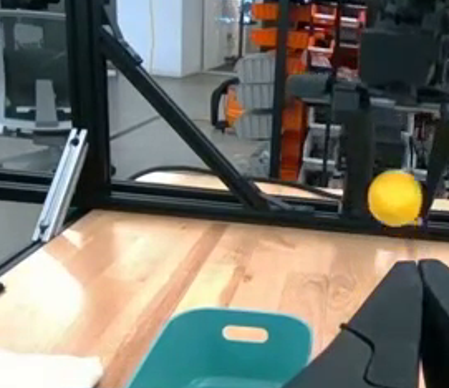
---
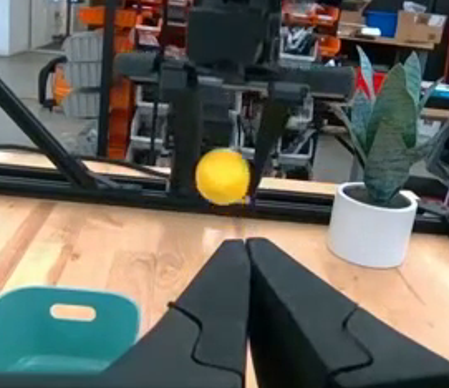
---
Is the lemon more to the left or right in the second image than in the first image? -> left
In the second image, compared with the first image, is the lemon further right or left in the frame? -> left
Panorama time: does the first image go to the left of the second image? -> yes
